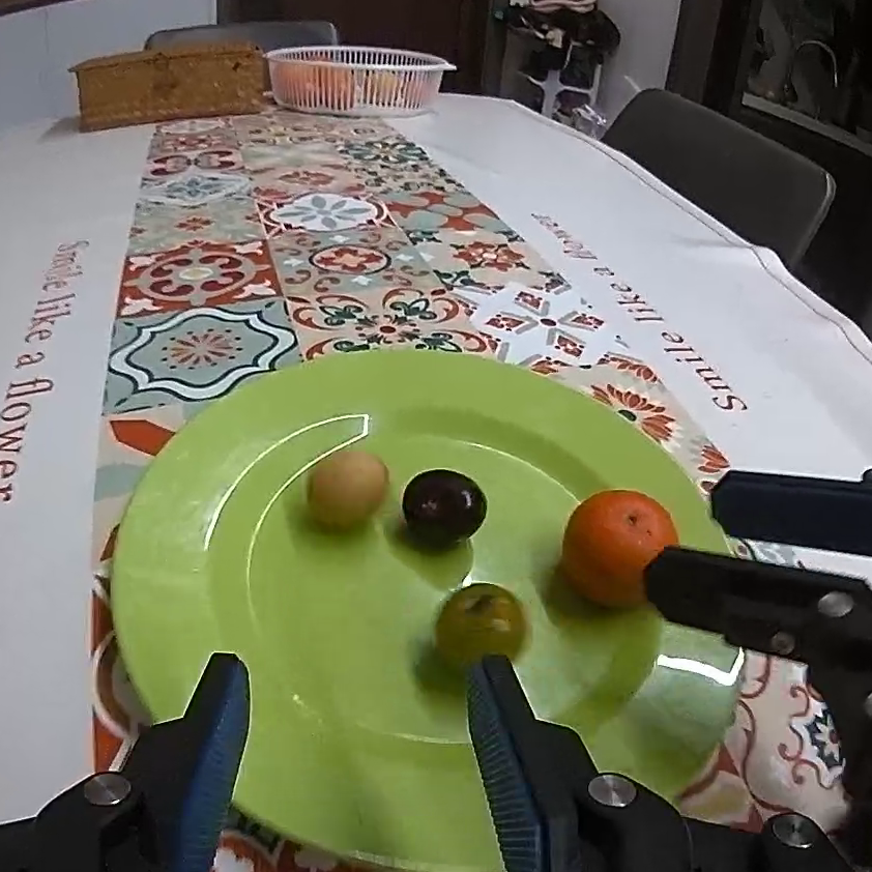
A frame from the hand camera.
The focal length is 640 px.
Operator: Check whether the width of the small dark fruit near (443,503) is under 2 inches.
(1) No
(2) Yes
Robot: 2
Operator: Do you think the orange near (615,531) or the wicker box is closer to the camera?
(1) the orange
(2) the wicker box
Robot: 1
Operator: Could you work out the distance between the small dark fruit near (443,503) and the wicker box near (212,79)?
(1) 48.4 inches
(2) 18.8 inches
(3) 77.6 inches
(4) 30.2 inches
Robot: 4
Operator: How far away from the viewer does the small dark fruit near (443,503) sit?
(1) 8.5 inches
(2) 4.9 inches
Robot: 1
